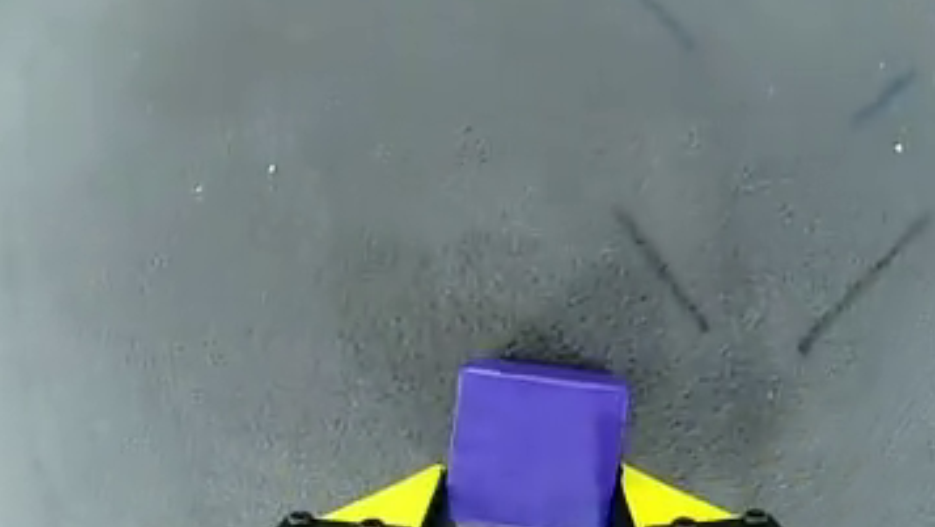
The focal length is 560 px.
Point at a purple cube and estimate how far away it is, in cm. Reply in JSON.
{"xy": [538, 444], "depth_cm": 9.2}
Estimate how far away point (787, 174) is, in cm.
12.8
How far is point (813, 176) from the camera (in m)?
0.128
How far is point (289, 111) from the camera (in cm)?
13.8
